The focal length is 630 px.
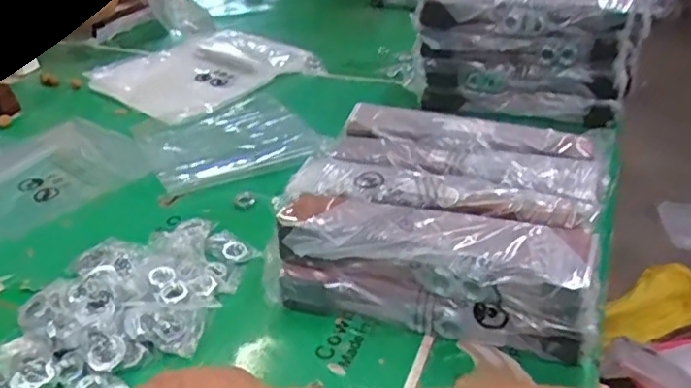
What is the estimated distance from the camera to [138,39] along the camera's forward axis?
1.286 m

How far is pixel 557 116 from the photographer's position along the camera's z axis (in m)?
0.968

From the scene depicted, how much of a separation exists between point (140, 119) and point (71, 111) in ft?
0.407

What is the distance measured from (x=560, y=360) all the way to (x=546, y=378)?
0.082ft

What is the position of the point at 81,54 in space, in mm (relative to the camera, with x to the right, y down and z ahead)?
(-533, -281, 1274)

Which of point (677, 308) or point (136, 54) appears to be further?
point (136, 54)

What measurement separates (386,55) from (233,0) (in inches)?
26.84

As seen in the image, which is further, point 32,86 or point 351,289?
point 32,86

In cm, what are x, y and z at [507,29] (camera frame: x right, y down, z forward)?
(23.3, -23.8, 91.3)

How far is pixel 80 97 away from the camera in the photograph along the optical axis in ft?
3.549

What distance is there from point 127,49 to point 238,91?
13.28 inches

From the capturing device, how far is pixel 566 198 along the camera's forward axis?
0.638 m

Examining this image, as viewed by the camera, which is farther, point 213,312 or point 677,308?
point 677,308

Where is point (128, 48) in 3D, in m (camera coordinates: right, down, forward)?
(-0.439, -0.296, 1.281)

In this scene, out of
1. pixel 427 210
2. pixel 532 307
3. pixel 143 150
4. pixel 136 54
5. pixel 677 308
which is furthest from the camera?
pixel 136 54

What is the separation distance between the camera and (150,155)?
2.979ft

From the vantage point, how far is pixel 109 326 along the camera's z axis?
23.80 inches

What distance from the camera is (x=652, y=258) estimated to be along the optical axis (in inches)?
58.90

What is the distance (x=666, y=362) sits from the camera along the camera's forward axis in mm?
701

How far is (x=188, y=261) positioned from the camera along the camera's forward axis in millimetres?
691

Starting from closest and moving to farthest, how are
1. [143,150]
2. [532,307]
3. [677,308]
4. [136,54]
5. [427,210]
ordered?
[532,307]
[427,210]
[143,150]
[677,308]
[136,54]

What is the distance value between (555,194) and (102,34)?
1.024m

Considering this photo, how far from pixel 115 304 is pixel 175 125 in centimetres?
43.4
